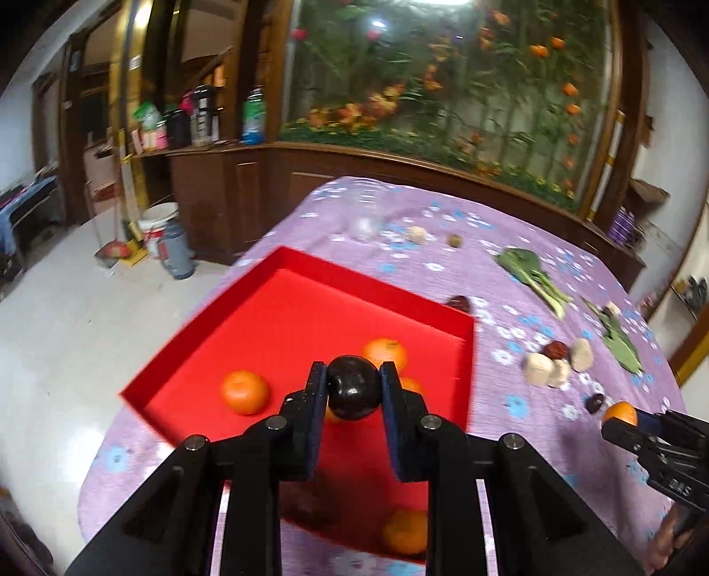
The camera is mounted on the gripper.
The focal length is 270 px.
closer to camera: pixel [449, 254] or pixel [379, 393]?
Of pixel [379, 393] and pixel [449, 254], the one nearer the lens is pixel [379, 393].
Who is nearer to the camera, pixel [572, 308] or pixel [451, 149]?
When pixel [572, 308] and pixel [451, 149] are compared by distance to the camera, the closer is pixel [572, 308].
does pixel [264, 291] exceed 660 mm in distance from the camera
No
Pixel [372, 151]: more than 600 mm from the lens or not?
Yes
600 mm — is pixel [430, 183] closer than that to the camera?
No
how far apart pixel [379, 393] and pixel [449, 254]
distance from pixel [379, 393] to pixel [449, 254] is roughly 372 mm
